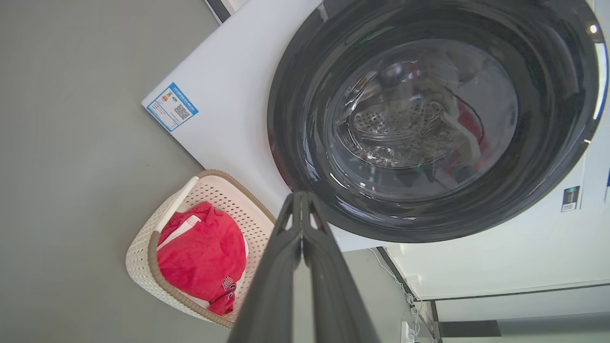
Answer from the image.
The basket at pixel (143, 248) is at a depth of 33cm.
The spot at (475, 57) lies at roughly 32cm from the camera.
From the viewpoint of this photo, the spot at (245, 97) is 43cm away.
Of the spot at (411, 156) and the spot at (472, 44), the camera is farther from the spot at (411, 156).
